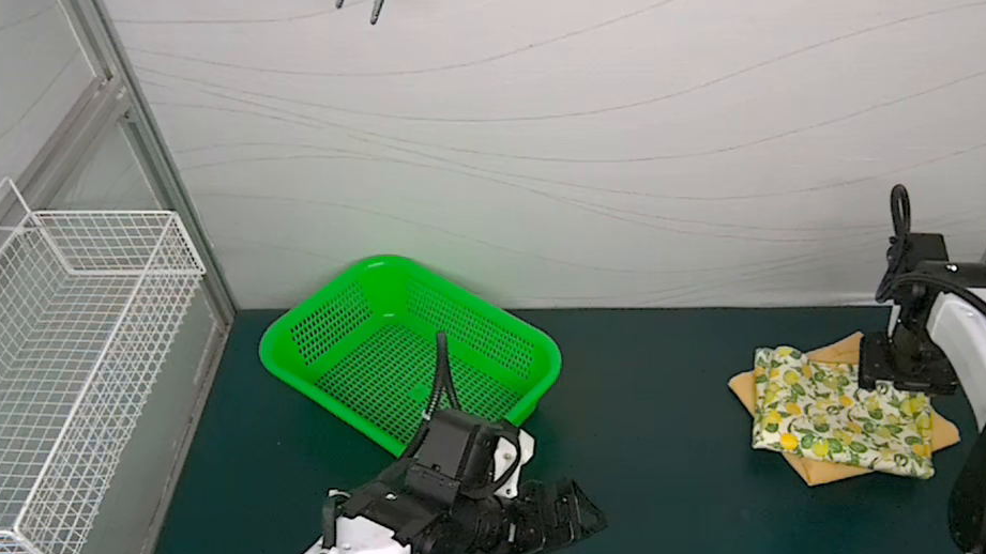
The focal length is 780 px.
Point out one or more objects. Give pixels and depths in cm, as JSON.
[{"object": "left rear frame post", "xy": [85, 10], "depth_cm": 87.5}]
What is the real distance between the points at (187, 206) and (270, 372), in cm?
27.8
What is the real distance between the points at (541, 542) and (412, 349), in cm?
53.9
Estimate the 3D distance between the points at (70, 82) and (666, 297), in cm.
83.2
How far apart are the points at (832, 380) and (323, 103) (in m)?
0.780
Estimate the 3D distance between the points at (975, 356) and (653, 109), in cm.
52.0
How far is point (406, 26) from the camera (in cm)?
90.7
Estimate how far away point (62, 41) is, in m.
0.893
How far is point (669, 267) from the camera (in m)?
1.221
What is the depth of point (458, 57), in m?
0.953
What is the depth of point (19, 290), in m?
0.758
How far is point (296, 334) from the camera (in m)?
1.107
